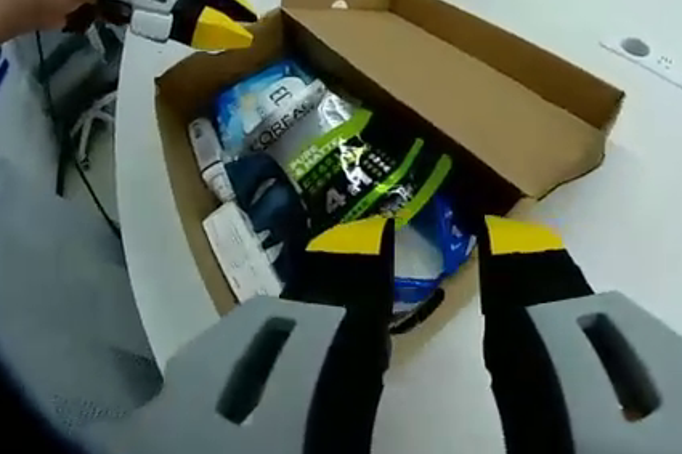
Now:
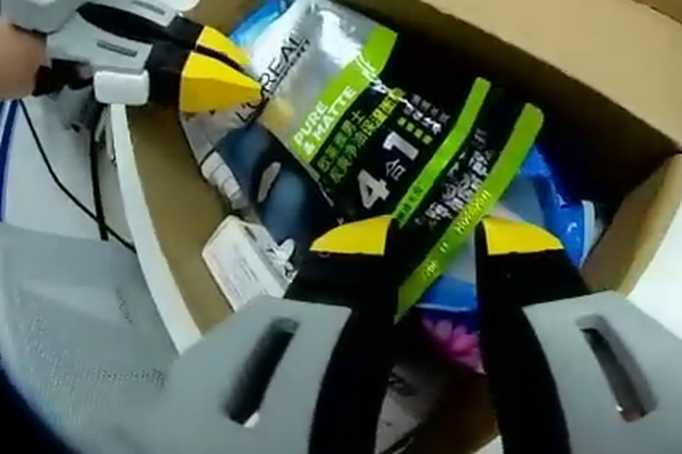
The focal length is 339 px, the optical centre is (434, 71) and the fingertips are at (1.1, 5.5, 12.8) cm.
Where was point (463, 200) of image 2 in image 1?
[394, 212]
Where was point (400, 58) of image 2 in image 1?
[367, 124]
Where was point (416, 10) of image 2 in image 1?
[382, 95]
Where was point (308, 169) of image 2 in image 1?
[295, 185]
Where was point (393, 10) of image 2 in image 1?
[368, 92]
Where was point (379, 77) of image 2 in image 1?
[357, 135]
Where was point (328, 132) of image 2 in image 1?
[314, 163]
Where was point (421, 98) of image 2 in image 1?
[381, 150]
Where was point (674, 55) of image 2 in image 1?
[556, 139]
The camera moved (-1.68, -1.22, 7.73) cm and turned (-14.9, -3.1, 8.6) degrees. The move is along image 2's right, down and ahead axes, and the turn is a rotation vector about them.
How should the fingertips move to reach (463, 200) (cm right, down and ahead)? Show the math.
In image 1: (394, 212)
Lens distortion: too large to triangulate
Depth by eye ≈ 11.9 cm
Right of the camera ≈ 1.1 cm
Down from the camera ≈ 4.8 cm
From the fingertips = (right, down, depth) - fingertips = (1.1, 4.8, 11.9) - (1.1, 5.5, 12.8) = (0.0, -0.7, -0.9) cm
Between the fingers? yes
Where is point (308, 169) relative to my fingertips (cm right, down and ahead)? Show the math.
In image 1: (295, 185)
Lens distortion: too large to triangulate
Depth by eye ≈ 14.4 cm
Right of the camera ≈ -5.8 cm
Down from the camera ≈ 4.5 cm
From the fingertips = (right, down, depth) - fingertips = (-5.8, 4.5, 14.4) - (1.1, 5.5, 12.8) = (-6.9, -1.0, 1.6) cm
Between the fingers? no
